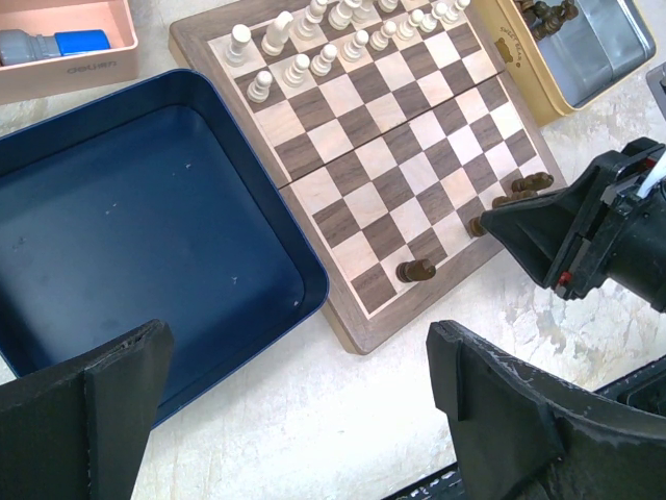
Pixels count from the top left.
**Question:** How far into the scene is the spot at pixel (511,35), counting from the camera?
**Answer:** 43 centimetres

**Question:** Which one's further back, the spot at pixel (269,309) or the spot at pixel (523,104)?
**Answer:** The spot at pixel (523,104)

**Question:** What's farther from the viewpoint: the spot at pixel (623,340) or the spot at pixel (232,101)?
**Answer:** The spot at pixel (623,340)

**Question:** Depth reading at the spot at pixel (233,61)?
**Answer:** 33 centimetres

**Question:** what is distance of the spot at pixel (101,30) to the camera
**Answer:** 30 centimetres

